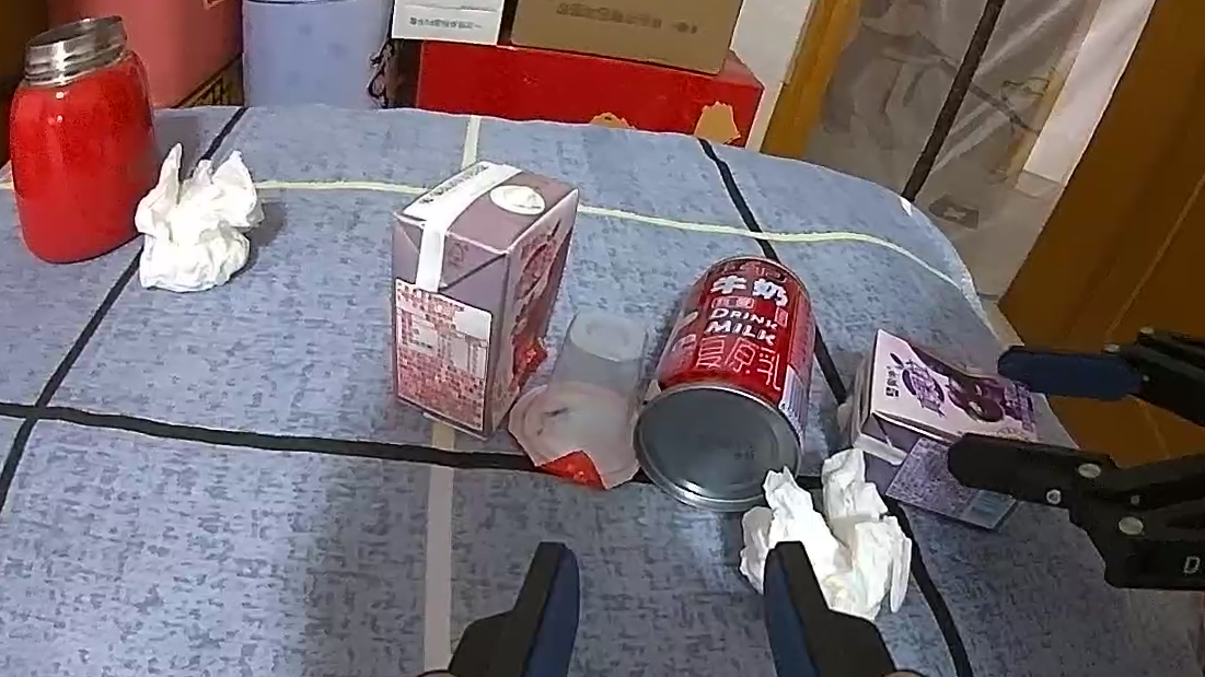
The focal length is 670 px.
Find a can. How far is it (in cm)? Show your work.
Pixel: (723, 418)
Endpoints: (657, 368), (809, 397)
Size in the image = sqrt((809 - 657)^2 + (397 - 368)^2) = 155 px
Real size: about 4.7 cm
Distance from the camera = focal length * real size / size in the image = 670 * 4.7 / 155 = 20.3 cm
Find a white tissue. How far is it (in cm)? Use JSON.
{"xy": [194, 246], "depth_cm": 21.3}
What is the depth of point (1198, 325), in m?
0.889
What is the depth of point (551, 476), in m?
0.207
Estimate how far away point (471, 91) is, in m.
0.672
